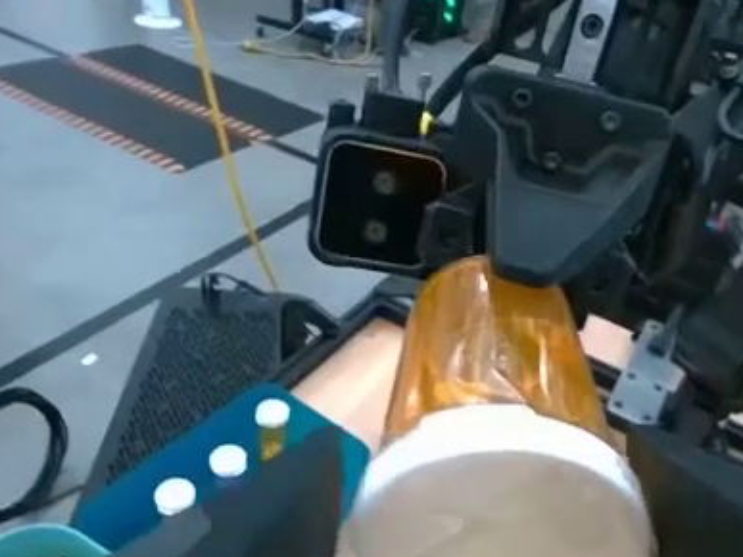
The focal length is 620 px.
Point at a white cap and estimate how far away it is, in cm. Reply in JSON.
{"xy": [500, 531], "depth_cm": 9.5}
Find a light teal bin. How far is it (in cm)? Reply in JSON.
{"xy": [31, 544], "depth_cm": 38.9}
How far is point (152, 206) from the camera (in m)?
2.37
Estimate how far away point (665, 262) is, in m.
0.32
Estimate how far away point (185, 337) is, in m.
1.06
